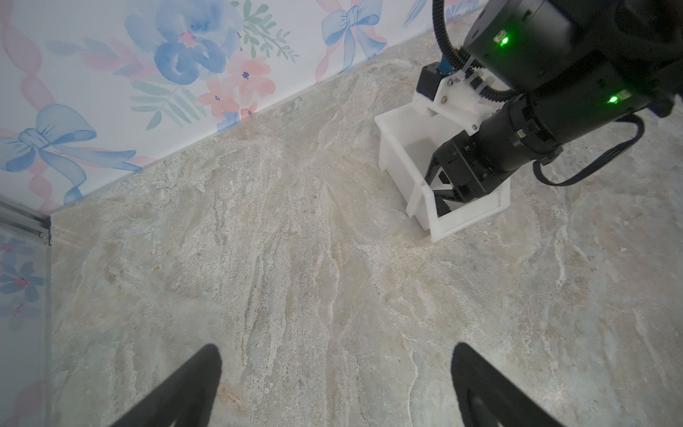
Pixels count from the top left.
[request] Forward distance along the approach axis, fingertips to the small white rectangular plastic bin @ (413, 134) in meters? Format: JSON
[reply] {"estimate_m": 0.337}
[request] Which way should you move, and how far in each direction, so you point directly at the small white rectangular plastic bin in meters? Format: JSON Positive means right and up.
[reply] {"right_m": 0.123, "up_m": 0.021}
